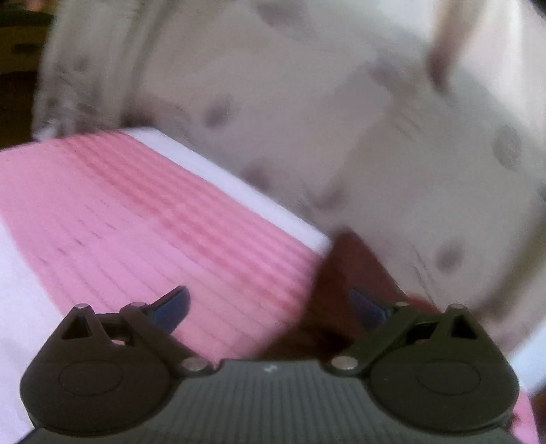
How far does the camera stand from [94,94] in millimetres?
468

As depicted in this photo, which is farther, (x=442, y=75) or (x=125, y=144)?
(x=125, y=144)

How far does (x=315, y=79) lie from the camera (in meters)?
0.367

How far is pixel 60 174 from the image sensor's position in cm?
22.8

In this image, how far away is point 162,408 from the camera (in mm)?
42

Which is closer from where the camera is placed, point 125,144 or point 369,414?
point 369,414

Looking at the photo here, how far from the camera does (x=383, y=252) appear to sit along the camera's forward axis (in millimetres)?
429

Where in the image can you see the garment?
[345, 283]

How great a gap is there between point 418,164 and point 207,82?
0.405 meters

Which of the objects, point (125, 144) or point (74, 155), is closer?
point (74, 155)

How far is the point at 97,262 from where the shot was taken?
18.0 centimetres

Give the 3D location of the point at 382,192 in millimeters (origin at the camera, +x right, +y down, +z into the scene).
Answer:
(179, -55, 392)

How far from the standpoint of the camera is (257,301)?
0.246 metres

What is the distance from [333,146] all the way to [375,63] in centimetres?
16.2

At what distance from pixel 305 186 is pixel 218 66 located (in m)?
0.281

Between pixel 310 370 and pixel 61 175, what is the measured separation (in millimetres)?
335

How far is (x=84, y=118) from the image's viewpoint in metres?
0.504

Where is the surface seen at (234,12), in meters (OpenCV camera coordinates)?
(-0.073, -0.395, 0.345)
